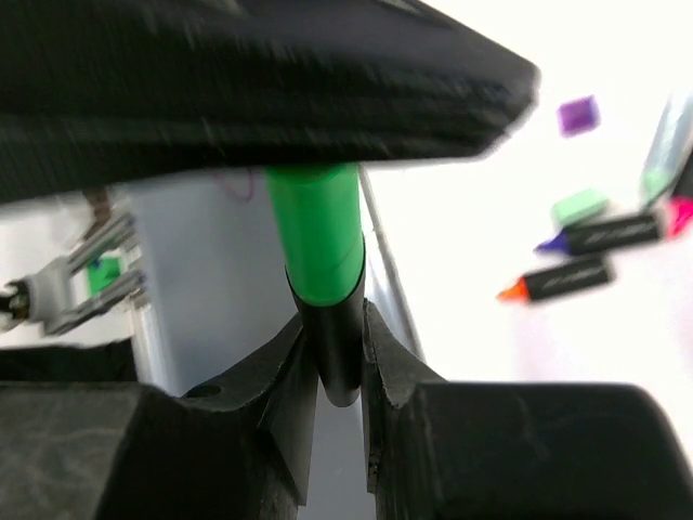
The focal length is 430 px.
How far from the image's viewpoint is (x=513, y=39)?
1.368ft

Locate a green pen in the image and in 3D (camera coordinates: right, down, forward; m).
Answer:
(337, 347), at (-0.004, 0.023, 0.109)

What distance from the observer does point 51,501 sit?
29 mm

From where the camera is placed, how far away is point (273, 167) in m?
0.053

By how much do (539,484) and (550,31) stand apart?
0.466m

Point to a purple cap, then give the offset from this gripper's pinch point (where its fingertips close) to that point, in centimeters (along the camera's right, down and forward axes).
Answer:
(576, 114), offset (20.2, -14.5, 22.5)

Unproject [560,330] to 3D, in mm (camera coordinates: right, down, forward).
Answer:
(190, 68, 391)

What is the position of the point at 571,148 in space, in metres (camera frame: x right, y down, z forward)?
(0.198, -0.099, 0.386)

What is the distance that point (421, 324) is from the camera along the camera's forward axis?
0.473 metres

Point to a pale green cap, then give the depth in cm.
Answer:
[579,207], 36.9 cm

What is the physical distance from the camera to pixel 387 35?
0.048 meters

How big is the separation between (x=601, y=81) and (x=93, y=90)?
17.10 inches

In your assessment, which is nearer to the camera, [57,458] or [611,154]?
[57,458]

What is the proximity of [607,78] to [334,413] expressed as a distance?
472mm

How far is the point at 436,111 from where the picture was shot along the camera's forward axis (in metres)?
0.050

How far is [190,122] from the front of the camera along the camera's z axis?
0.152 feet

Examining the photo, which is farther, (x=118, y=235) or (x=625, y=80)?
(x=118, y=235)

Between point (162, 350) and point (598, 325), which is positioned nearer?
point (598, 325)

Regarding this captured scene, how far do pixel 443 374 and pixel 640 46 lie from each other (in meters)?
0.353

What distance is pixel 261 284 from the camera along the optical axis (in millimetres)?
623
